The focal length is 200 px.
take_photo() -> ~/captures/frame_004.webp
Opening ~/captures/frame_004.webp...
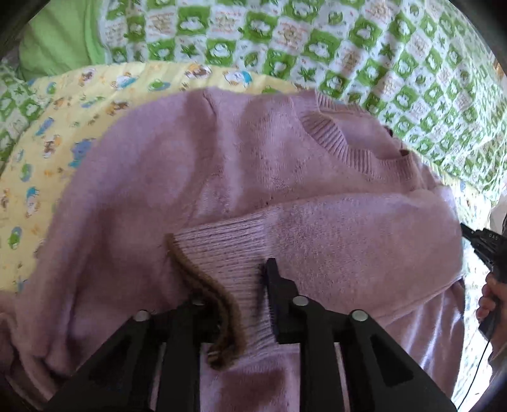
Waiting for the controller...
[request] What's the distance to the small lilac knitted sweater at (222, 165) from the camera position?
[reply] ~14.5 cm
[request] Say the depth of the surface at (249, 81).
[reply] ~23.0 cm
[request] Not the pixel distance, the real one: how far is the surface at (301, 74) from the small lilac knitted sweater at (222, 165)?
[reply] ~19.4 cm
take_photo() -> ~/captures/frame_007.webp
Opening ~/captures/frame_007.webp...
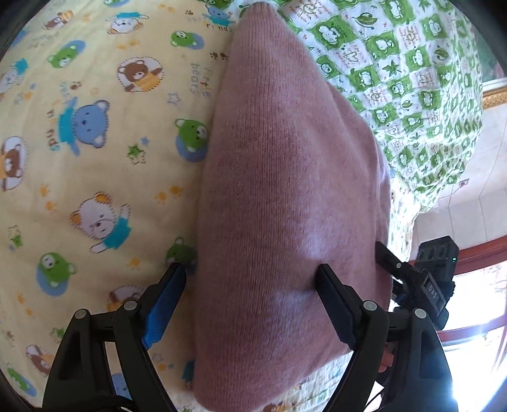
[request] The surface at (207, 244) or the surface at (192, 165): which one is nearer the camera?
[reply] the surface at (207, 244)
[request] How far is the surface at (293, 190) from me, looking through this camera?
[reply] ~9.6 cm
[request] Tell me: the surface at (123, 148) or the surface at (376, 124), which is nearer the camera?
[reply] the surface at (123, 148)
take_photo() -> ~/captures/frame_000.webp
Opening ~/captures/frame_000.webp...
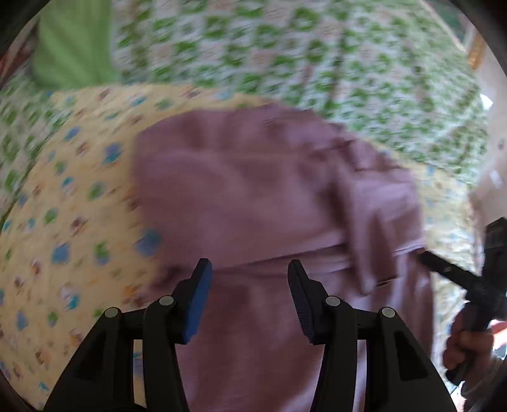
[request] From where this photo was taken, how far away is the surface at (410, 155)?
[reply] ~27.5 cm
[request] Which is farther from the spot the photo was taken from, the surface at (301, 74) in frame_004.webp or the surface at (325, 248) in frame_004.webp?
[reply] the surface at (301, 74) in frame_004.webp
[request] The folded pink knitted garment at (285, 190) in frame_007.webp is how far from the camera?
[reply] ~9.4 cm
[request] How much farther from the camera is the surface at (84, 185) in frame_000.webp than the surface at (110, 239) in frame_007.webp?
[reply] 15.0 cm
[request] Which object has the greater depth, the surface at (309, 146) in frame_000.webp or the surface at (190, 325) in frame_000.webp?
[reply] the surface at (309, 146) in frame_000.webp
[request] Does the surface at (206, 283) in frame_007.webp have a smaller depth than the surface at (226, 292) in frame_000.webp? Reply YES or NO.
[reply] YES
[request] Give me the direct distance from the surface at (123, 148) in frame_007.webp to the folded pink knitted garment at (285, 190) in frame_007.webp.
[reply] ~9.5 cm
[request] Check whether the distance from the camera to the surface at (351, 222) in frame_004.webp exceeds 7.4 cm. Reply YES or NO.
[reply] YES
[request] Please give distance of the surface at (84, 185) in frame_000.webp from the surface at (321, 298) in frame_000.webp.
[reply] ~35.9 cm
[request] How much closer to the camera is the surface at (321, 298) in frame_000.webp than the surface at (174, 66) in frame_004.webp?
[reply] 15.4 cm
